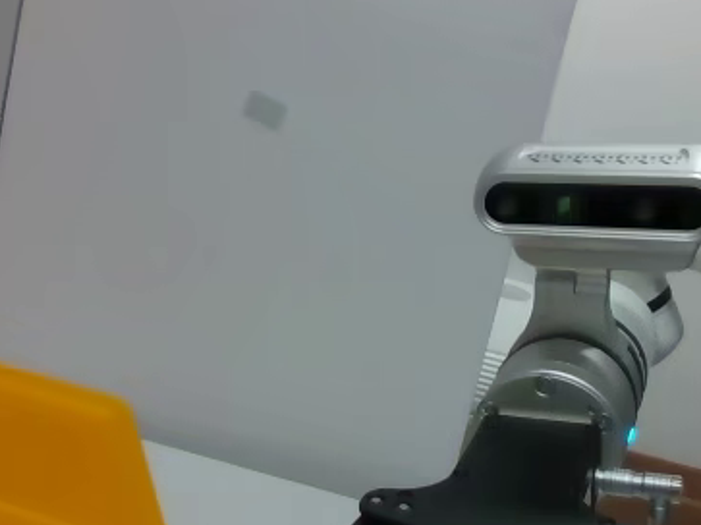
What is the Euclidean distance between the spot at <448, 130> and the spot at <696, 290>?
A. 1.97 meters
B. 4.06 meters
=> A. 1.97 meters
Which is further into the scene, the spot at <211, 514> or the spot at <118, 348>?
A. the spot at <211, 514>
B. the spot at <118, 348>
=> B. the spot at <118, 348>
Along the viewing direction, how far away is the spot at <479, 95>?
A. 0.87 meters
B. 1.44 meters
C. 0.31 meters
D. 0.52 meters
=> A. 0.87 meters
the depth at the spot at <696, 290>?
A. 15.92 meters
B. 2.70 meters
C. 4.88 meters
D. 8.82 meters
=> B. 2.70 meters
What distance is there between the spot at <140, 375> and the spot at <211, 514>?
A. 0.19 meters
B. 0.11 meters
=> A. 0.19 meters
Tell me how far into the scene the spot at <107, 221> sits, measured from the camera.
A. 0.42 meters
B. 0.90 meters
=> B. 0.90 meters
